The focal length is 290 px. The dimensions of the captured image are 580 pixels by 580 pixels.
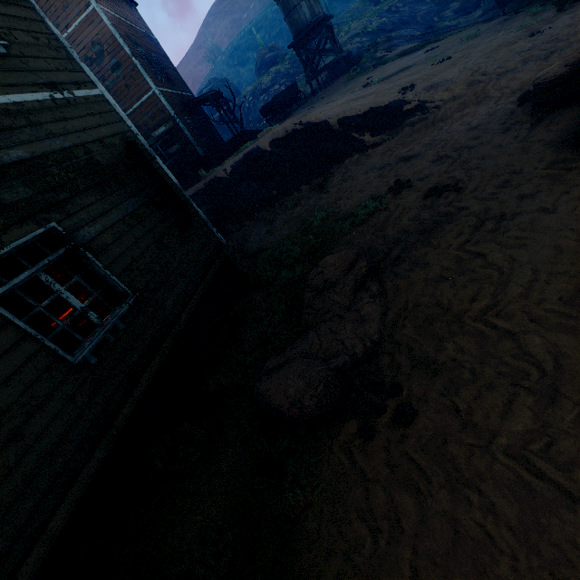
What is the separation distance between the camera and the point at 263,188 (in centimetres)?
1236

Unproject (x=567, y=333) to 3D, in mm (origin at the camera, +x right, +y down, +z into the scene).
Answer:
(2494, 395, 2604)

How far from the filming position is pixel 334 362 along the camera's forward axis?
11.2 feet

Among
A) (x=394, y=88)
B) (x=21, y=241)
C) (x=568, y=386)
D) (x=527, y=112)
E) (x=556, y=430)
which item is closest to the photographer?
(x=556, y=430)

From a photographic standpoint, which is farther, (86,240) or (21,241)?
(86,240)

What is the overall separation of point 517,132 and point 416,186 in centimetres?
201

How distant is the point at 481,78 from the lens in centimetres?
885

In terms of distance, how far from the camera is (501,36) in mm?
11086

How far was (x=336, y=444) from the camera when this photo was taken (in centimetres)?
298

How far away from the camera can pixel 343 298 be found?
14.8 ft

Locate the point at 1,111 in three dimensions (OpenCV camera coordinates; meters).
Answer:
(-4.07, -2.52, 4.09)

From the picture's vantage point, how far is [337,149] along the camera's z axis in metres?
11.2

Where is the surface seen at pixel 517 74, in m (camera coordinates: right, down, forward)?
(6.24, -5.90, 7.95)

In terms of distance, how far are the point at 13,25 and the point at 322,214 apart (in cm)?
680

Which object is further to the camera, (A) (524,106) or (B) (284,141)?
(B) (284,141)

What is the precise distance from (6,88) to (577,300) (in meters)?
7.75

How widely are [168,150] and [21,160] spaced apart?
1325 cm

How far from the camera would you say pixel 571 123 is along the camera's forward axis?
500cm

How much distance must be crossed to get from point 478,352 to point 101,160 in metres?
6.54

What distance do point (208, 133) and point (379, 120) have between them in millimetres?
15093

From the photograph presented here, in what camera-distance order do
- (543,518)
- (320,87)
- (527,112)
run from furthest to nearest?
(320,87) > (527,112) > (543,518)

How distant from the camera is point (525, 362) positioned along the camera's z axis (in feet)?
8.52

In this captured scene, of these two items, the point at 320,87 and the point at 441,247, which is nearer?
the point at 441,247
